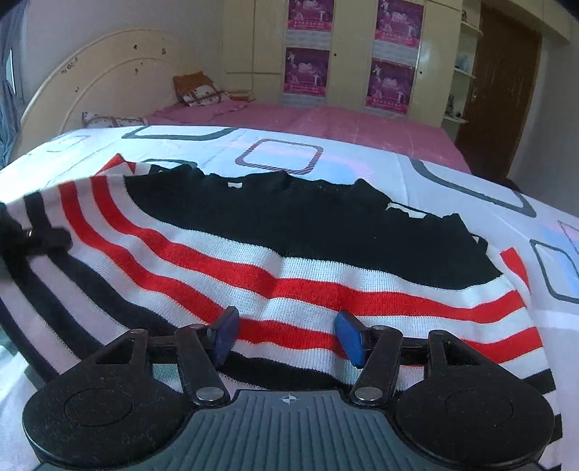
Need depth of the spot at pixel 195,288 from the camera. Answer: The camera is 160 mm from the spot at pixel 195,288.
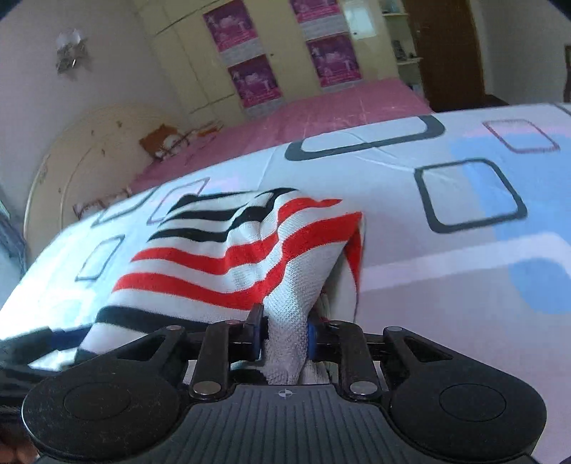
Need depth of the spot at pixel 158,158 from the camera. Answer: The camera is 1794 mm from the spot at pixel 158,158.
